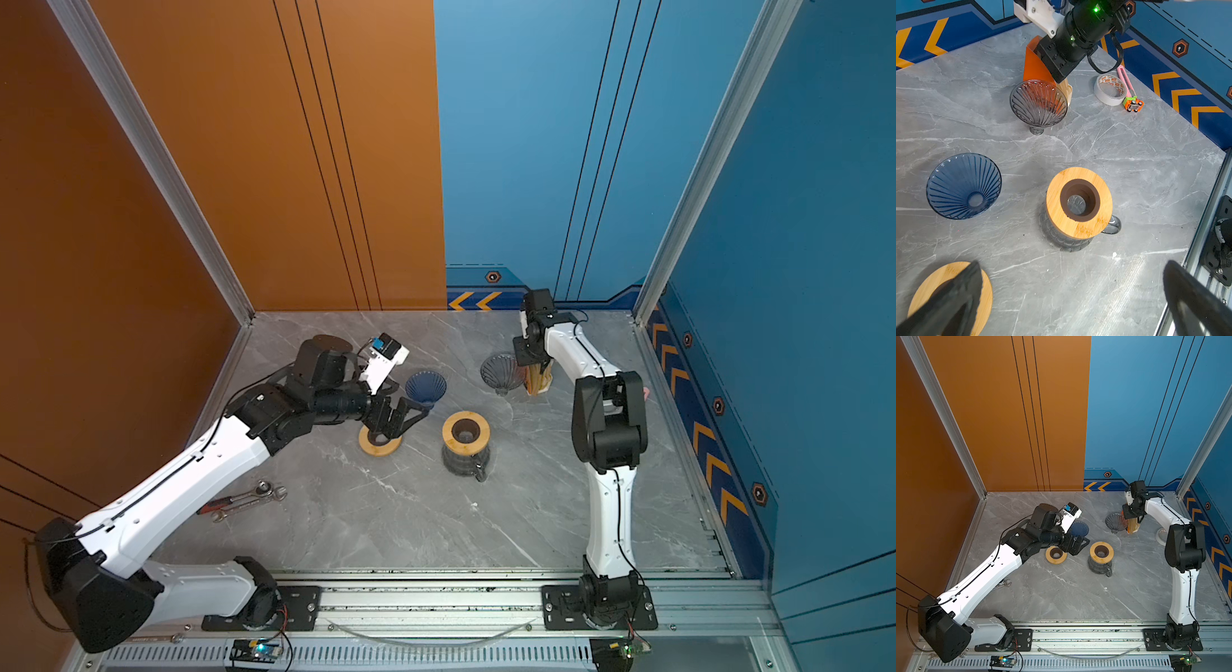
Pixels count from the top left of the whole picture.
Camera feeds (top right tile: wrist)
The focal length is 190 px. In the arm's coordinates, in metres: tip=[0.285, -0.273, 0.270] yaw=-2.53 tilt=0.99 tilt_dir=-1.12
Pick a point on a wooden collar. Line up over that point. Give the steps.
Wooden collar: pixel (1079, 200)
Where the gripper would land: (1033, 276)
Gap right in the picture ≈ 0.055 m
Gap up in the picture ≈ 0.097 m
Picture right, in the arm's axes = (cos(yaw), sin(yaw)) = (cos(-2.53), sin(-2.53)) = (-0.819, -0.574)
Picture up, in the arm's axes = (-sin(yaw), cos(yaw)) = (0.574, -0.819)
Move = gap right × picture right + gap up × picture up = 0.055 × (-0.819, -0.574) + 0.097 × (0.574, -0.819) = (0.011, -0.111) m
Goal = tip + move = (0.285, -0.273) + (0.011, -0.111) = (0.296, -0.384) m
Length of the move = √(0.011² + (-0.111)²) = 0.112 m
Lined up before the move (within 0.02 m)? 0.112 ≥ 0.02, so no
